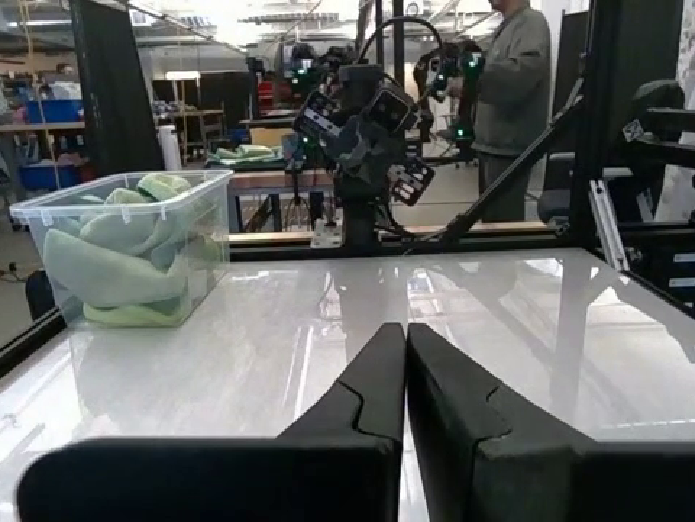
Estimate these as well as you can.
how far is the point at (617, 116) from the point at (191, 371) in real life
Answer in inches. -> The point at (617, 116) lies at a distance from the point at (191, 371) of about 27.3 in.
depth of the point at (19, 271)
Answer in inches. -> By my estimate, the point at (19, 271) is 135.0 in from the camera.
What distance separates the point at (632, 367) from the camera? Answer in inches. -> The point at (632, 367) appears at a camera distance of 16.7 in.
